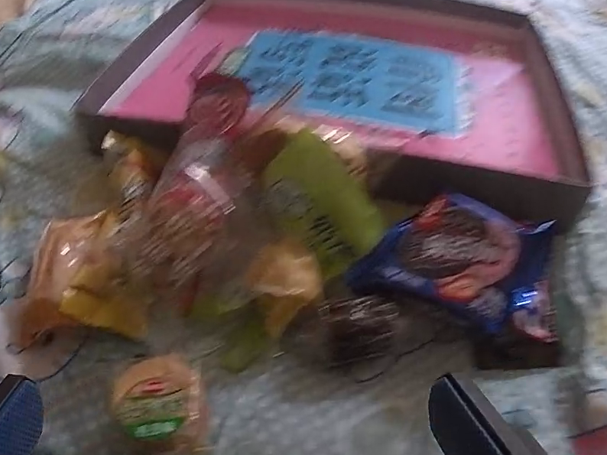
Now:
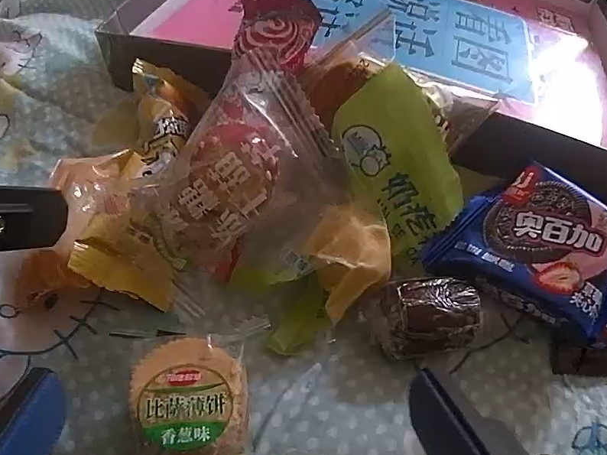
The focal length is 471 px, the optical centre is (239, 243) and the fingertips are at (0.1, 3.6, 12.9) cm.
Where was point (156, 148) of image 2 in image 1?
[126, 210]
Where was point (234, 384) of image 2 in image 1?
[192, 389]
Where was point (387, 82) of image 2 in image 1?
[303, 143]
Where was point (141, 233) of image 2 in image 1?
[119, 279]
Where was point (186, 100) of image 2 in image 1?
[150, 165]
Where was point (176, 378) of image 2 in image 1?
[147, 387]
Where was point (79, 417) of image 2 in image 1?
[77, 427]
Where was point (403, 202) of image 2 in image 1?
[327, 237]
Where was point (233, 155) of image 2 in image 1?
[181, 213]
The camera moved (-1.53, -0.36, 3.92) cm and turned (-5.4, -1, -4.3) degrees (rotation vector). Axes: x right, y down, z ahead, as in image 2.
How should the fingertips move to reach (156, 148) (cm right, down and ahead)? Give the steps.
Same point in image 1: (126, 210)
Lens distortion: small
Without the rotation = (126, 210) rotated by (5.4, 1, 4.3) degrees = (138, 157)
Shift in x = 138 - 156 = -18 px
Pixels from centre = 138 - 239 = -101 px
Depth = (focal length × move right - pixels from centre × move ahead) / shift = (471 × (-1.53) - (-101) × 3.92) / (-18) = (-720.63 - (-395.92)) / (-18) = -324.71 / (-18) = 18.0 cm
Right of the camera = (x - centre x) × depth / focal length = (156 - 239) × 18.0 / 471 = -3.2 cm
Down from the camera = (y - centre y) × depth / focal length = (148 - 243) × 18.0 / 471 = -3.6 cm
From the fingertips = (right, down, depth) - fingertips = (-3.2, -3.6, 18.0) - (0.1, 3.6, 12.9) = (-3.3, -7.2, 5.1) cm
Is that point where the fingertips would close? no
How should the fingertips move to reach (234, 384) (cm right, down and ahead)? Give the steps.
Same point in image 1: (192, 389)
Lens distortion: small
Without the rotation = (192, 389) rotated by (5.4, 1, 4.3) degrees = (192, 338)
Shift in y = 338 - 384 = -46 px
Pixels from centre = 338 - 243 = 95 px
Depth = (focal length × move down - pixels from centre × move ahead) / shift = (471 × (-0.36) - 95 × 3.92) / (-46) = (-169.56 - 372.4) / (-46) = -541.96 / (-46) = 11.8 cm
Right of the camera ≈ -0.1 cm
Down from the camera ≈ 3.7 cm
From the fingertips = (right, down, depth) - fingertips = (-0.1, 3.7, 11.8) - (0.1, 3.6, 12.9) = (-0.2, 0.1, -1.1) cm
Is that point where the fingertips would close? yes
